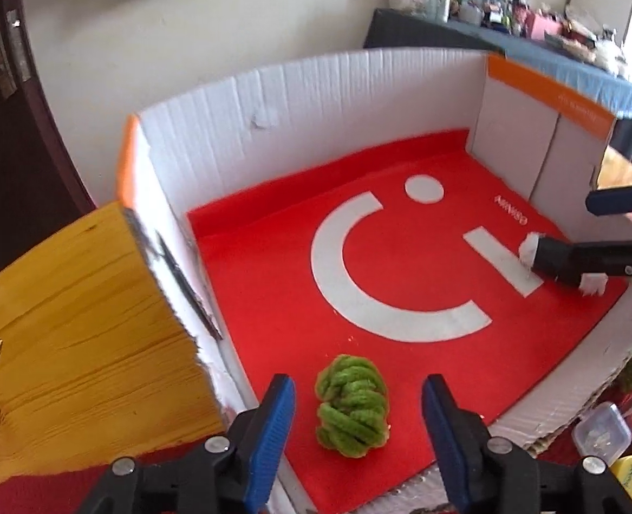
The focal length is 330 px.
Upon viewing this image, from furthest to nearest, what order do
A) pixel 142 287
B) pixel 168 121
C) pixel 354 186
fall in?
pixel 354 186 > pixel 142 287 > pixel 168 121

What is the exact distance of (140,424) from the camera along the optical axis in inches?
6.10

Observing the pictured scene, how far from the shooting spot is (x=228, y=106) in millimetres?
187

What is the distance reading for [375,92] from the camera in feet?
0.734

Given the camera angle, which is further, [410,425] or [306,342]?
[306,342]

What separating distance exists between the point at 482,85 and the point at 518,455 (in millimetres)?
293

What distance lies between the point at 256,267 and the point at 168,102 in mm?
119

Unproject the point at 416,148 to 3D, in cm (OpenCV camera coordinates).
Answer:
(8.5, -9.6, 27.0)

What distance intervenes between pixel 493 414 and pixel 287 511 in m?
0.108

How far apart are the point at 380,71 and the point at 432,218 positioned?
118mm

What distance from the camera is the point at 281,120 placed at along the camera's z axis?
0.210m

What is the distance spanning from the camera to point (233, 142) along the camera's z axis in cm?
20.3

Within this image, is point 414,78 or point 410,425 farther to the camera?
point 414,78

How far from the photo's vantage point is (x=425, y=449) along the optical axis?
4.96 inches

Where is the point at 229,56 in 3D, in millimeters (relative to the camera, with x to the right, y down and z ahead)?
(-331, -733, 1026)

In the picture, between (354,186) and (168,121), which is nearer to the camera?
(168,121)

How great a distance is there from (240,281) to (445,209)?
0.527 ft

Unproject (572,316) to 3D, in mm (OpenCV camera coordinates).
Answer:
(161, 33, 162)

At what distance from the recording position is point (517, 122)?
0.750ft

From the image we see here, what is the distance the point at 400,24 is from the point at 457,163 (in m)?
0.981

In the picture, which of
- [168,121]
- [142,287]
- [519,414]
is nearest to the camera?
[519,414]

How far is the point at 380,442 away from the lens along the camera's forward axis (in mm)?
114

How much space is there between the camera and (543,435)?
9.3 centimetres
